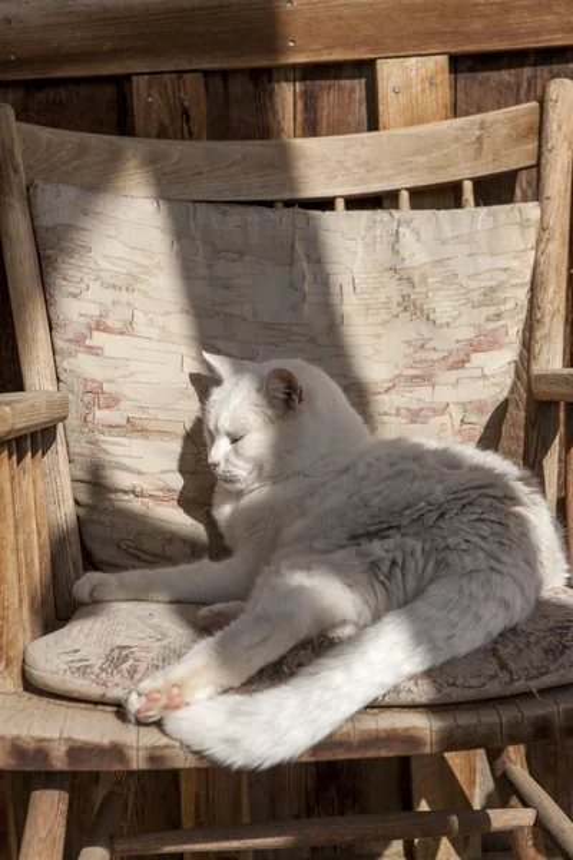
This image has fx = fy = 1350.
Judging from the image, how far is the cat @ x=333, y=565 from the curved wood top rail @ x=284, y=159?
Estimated: 0.47 meters.
Depth ordering question: the cat @ x=333, y=565 in front of the point at x=158, y=247 relative to the camera? (yes/no)
Yes.
how far is the back cushion @ x=262, y=304 from the point at x=158, y=247 in real life
They're about 0.11 meters apart.
In this picture, how far from the camera is the back cushion @ x=262, y=304?
About 1.29 meters from the camera.
Can you tell how far the curved wood top rail @ x=284, y=159 is from the camera?
1.32 meters or so.
